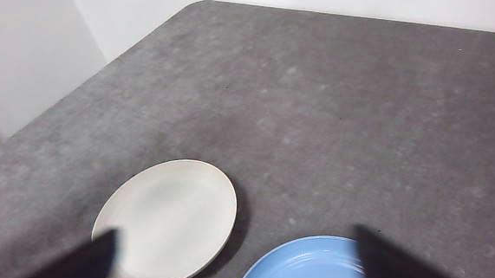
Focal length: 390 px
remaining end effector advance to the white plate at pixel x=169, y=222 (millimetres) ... 343
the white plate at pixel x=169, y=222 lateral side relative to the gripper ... left
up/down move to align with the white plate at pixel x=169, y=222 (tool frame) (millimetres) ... down 213
